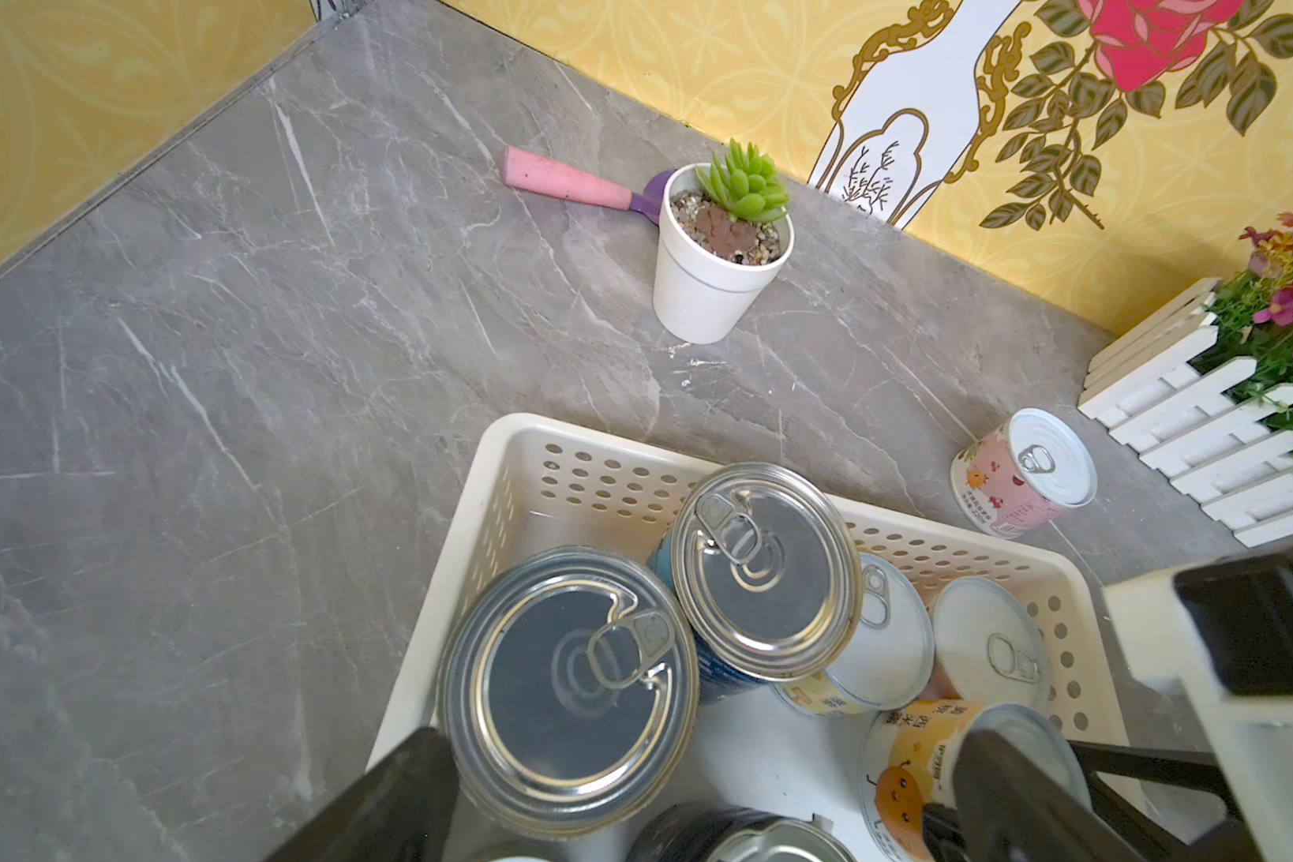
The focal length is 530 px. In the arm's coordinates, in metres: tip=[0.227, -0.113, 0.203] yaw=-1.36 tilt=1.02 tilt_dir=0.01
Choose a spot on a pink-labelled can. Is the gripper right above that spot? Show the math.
Pink-labelled can: at (1021, 470)
Where the gripper would land: (610, 768)
Error right in the image: about 0.282 m
Error up in the image: about 0.173 m
Image right, in the arm's axes = (cos(yaw), sin(yaw)) = (cos(-1.36), sin(-1.36)) = (0.209, -0.978)
Image up, in the arm's axes = (-sin(yaw), cos(yaw)) = (0.978, 0.209)
Move = error right * image right + error up * image up = 0.282 * (0.209, -0.978) + 0.173 * (0.978, 0.209) = (0.228, -0.240) m
Target = tip + move = (0.227, -0.113) + (0.228, -0.240) = (0.455, -0.353) m
Distance to move = sqrt(0.228^2 + (-0.240)^2) = 0.331 m
Lined up (within 0.02 m)? 0.331 >= 0.02, so no
